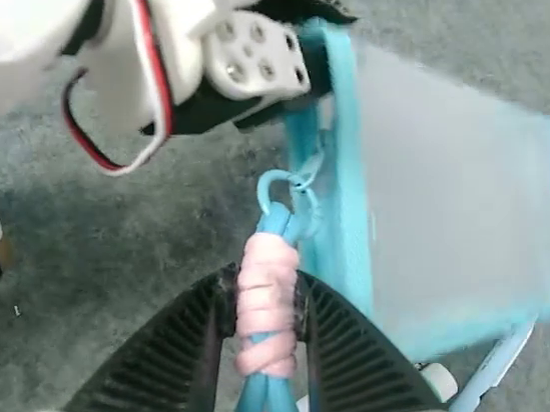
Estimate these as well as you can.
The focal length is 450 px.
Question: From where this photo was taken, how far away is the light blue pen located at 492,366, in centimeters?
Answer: It's 25.5 centimeters away.

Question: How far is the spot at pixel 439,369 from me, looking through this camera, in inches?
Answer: It's about 9.4 inches away.

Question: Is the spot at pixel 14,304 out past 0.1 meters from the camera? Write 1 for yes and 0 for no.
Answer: 1

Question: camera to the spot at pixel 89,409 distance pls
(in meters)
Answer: About 0.077 meters.

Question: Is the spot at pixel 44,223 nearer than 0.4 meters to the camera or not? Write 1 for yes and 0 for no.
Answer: 1

